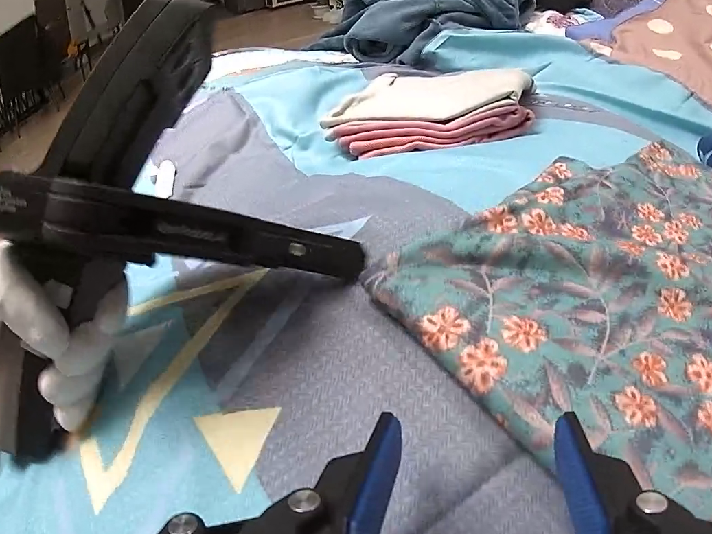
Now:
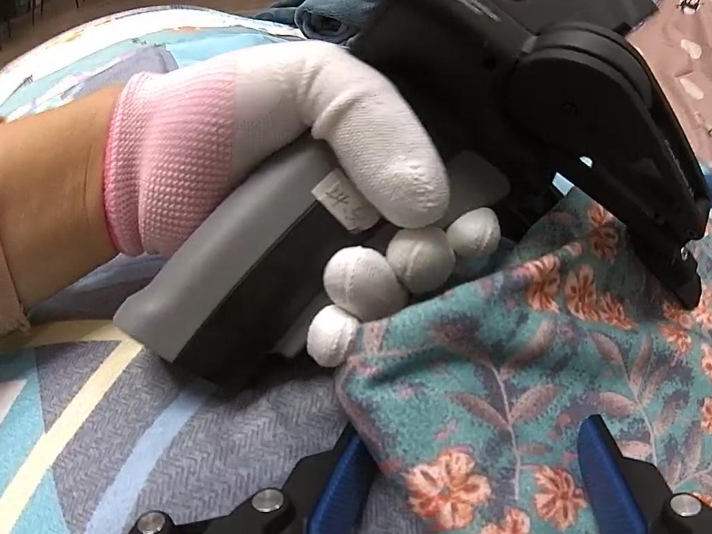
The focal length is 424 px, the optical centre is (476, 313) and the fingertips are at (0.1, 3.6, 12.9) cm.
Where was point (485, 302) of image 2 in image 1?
[453, 233]
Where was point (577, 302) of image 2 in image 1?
[538, 228]
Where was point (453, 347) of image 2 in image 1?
[441, 259]
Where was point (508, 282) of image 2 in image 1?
[468, 221]
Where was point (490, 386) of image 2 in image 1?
[475, 276]
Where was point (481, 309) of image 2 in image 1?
[451, 237]
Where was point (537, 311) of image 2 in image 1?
[499, 233]
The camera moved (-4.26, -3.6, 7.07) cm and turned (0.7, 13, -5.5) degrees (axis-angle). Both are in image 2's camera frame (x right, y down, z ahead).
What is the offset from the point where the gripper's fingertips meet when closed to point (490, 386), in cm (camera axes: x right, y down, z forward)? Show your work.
In image 1: (475, 276)
Lens distortion: small
Without the rotation = (475, 276) rotated by (-0.7, -13, 5.5) degrees = (381, 276)
Shift in y = 276 - 386 = -110 px
Pixels from centre = 276 - 313 = -37 px
Depth = (focal length · move down - pixels from centre · move ahead) / shift = (424 · (-3.6) - (-37) · 7.07) / (-110) = (-1526.4 - (-261.59)) / (-110) = -1264.81 / (-110) = 11.5 cm
Right of the camera = (x - centre x) · depth / focal length = (490 - 476) · 11.5 / 424 = 0.4 cm
Down from the camera = (y - centre y) · depth / focal length = (386 - 313) · 11.5 / 424 = 2.0 cm
Offset = (right, down, depth) - fingertips = (0.4, 2.0, 11.5) - (0.1, 3.6, 12.9) = (0.3, -1.6, -1.4) cm
Between the fingers? no
